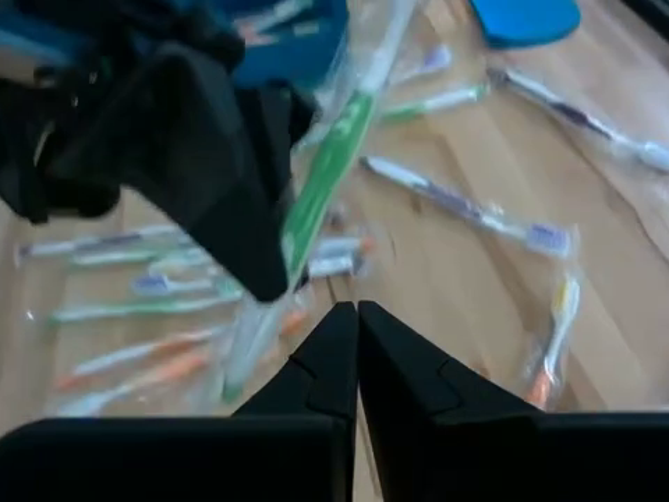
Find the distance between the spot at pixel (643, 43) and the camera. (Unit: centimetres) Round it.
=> Around 43 centimeters.
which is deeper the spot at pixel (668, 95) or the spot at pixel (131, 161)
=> The spot at pixel (668, 95) sits farther back.
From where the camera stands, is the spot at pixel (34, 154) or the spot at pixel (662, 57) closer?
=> The spot at pixel (34, 154), I think.
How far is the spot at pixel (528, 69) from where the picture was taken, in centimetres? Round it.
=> Approximately 44 centimeters.
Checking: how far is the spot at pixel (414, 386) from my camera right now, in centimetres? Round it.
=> I'd estimate 7 centimeters.
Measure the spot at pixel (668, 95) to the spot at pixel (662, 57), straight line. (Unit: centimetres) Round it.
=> My estimate is 5 centimeters.
